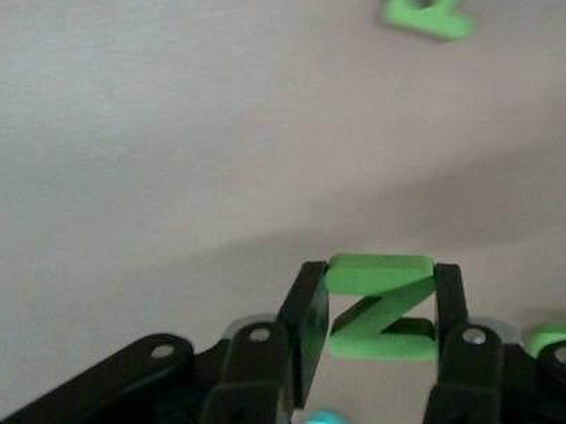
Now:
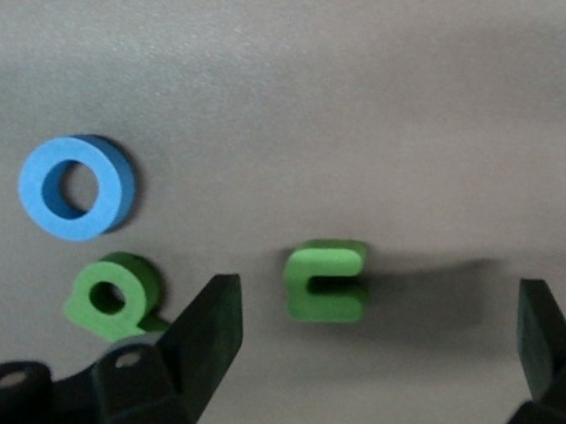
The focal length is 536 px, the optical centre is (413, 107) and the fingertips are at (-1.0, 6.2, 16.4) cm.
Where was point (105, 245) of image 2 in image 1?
out of view
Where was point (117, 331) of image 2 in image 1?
[435, 19]
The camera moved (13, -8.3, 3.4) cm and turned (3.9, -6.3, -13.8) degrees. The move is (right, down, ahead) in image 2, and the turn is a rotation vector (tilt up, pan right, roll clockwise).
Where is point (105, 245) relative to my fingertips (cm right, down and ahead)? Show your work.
In image 1: out of view, so can't triangulate
Estimated depth ≈ 17.1 cm
Right of the camera = (x - centre x) * depth / focal length = (105 - 413) * 17.1 / 536 = -9.8 cm
Down from the camera = (y - centre y) * depth / focal length = (245 - 107) * 17.1 / 536 = 4.4 cm
Offset = (right, down, depth) - fingertips = (-9.8, 4.4, 17.1) - (-1.0, 6.2, 16.4) = (-8.8, -1.8, 0.7) cm
Is that point where the fingertips would close? no
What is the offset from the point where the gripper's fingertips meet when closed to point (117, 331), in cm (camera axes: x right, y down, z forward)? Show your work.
In image 1: (435, 19)
Lens distortion: small
Without the rotation = (435, 19) rotated by (-3.9, 6.3, 13.8) degrees = (510, 70)
Parallax in x = 510 - 117 = 393 px
Pixels from centre = 510 - 413 = 97 px
Depth = (focal length * move right - pixels from centre * move ahead) / parallax = (536 * 13 - 97 * 3.4) / 393 = (6968 - 329.8) / 393 = 6638.2 / 393 = 16.9 cm
Right of the camera = (x - centre x) * depth / focal length = (117 - 413) * 16.9 / 536 = -9.3 cm
Down from the camera = (y - centre y) * depth / focal length = (331 - 107) * 16.9 / 536 = 7.1 cm
Offset = (right, down, depth) - fingertips = (-9.3, 7.1, 16.9) - (-1.0, 6.2, 16.4) = (-8.3, 0.9, 0.5) cm
Is that point where the fingertips would close? no
